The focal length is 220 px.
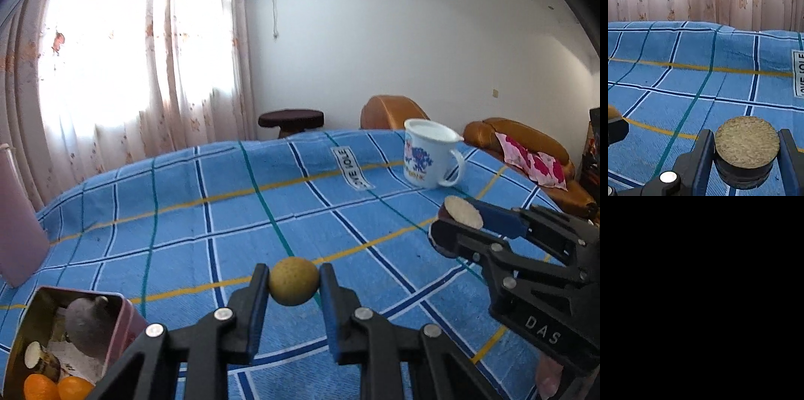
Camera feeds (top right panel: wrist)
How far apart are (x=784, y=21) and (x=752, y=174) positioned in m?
2.185

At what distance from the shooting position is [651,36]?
1.427 ft

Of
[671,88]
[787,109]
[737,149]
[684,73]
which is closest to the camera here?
[737,149]

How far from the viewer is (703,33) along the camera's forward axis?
0.396 metres

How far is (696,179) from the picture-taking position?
8.1cm

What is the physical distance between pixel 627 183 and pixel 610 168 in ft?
0.096

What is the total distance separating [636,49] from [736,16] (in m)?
1.352

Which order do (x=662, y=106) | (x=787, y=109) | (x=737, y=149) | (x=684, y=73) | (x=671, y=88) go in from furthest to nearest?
1. (x=684, y=73)
2. (x=671, y=88)
3. (x=662, y=106)
4. (x=787, y=109)
5. (x=737, y=149)

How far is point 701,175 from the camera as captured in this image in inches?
3.41

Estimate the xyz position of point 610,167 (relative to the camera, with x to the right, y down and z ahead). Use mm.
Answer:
(-102, 73, 207)

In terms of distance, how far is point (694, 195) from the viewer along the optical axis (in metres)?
0.075

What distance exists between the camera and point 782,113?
0.868 ft

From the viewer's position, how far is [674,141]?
0.782 ft

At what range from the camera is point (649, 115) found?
27.9 cm

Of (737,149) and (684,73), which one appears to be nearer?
(737,149)

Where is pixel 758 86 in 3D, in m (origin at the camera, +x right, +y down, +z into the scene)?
(0.078, -0.016, 0.320)

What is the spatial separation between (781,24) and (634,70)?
1921 mm

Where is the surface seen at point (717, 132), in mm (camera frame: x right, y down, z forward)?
(6, 18, 116)

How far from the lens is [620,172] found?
0.202 meters

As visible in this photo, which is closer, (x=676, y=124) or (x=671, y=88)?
(x=676, y=124)

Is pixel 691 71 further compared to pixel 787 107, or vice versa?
pixel 691 71

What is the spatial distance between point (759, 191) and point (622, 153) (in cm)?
14.6

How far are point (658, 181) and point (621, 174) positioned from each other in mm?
146
